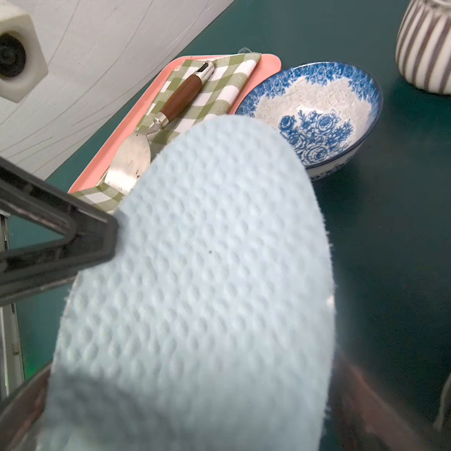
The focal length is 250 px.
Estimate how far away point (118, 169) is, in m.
0.358
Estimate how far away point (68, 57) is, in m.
0.430
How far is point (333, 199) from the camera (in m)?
0.232
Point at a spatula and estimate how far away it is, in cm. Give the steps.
Position in the image: (132, 160)
Opposite edges: (112, 187), (189, 76)
Size in the image = sqrt((189 - 112)^2 + (187 - 76)^2) = 135 px
Actual size ≈ 19.5 cm
Depth = focal length * actual size / size in the image = 250 * 19.5 / 135 = 36.1 cm
